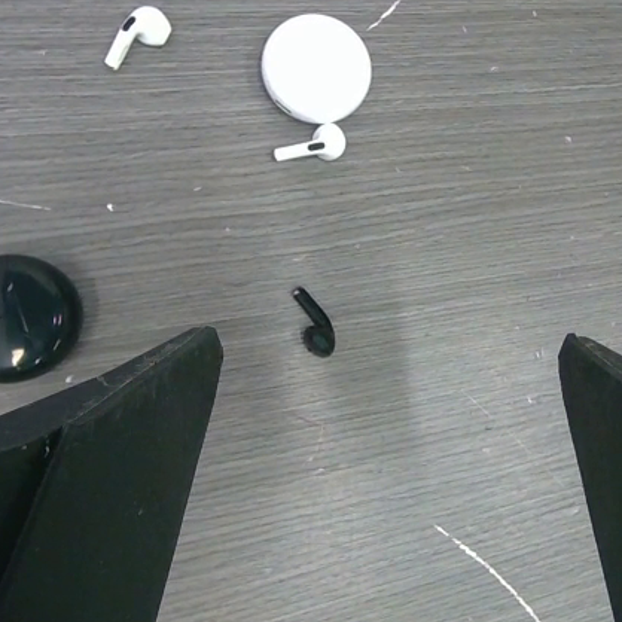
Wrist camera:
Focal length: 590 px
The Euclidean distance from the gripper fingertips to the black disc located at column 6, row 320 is 15.5 centimetres.
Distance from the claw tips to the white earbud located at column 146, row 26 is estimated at 19.1 centimetres.
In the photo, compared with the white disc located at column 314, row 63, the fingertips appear lower.
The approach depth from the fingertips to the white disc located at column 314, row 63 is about 15.5 centimetres.
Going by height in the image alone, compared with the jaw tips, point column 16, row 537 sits lower.
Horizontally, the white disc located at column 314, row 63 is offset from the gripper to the left.
